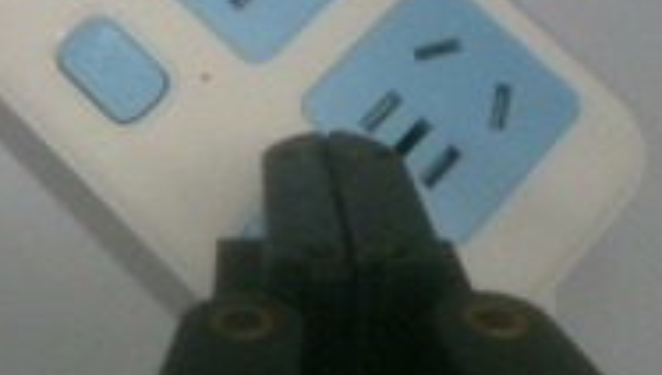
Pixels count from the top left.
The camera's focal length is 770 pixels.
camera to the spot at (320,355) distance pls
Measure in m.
About 0.082 m
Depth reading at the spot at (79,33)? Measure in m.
About 0.121 m
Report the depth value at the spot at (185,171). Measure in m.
About 0.119 m
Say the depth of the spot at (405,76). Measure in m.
About 0.126 m
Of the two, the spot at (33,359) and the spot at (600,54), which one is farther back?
The spot at (600,54)
